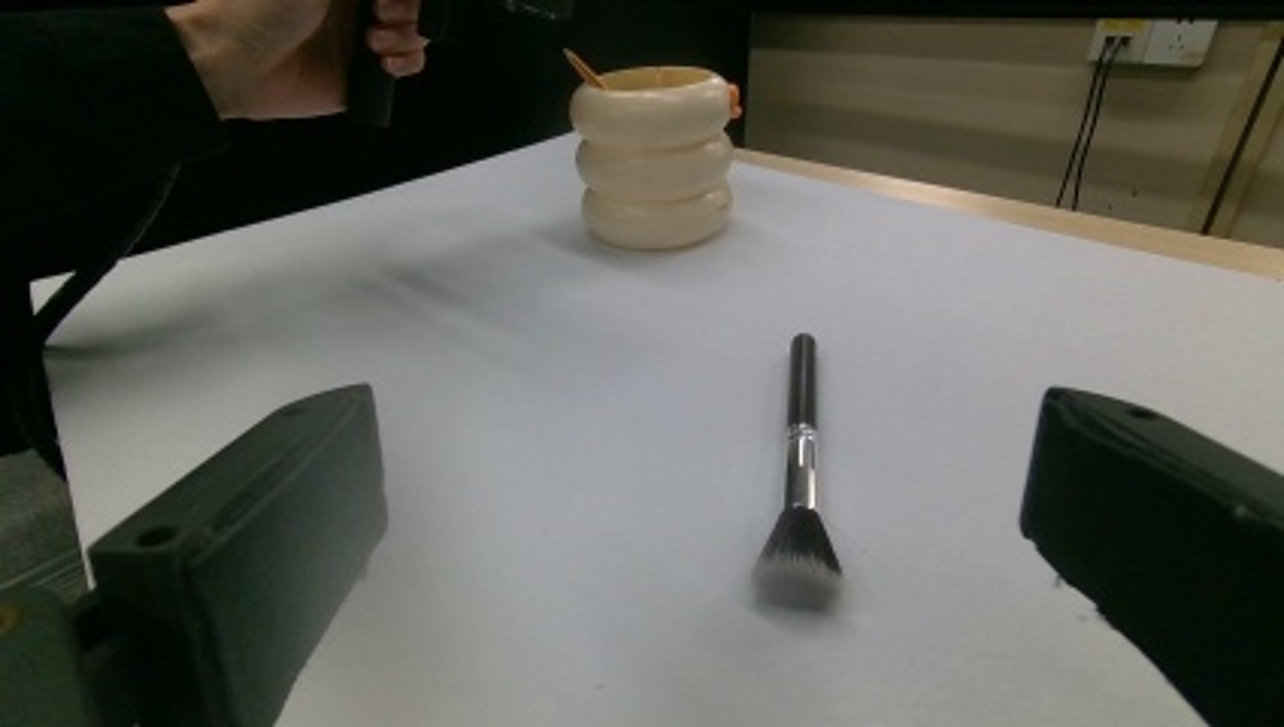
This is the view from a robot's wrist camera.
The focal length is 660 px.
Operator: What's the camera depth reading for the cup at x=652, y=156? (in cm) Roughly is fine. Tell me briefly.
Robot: Its depth is about 39 centimetres.
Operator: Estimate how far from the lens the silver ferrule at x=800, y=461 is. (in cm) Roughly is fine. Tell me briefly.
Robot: Maybe 24 centimetres.
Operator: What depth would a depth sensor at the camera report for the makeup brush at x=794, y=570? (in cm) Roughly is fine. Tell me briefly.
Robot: Its depth is about 19 centimetres.
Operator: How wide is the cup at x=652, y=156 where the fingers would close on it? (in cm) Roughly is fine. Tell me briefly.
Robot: Looks like 10 centimetres.
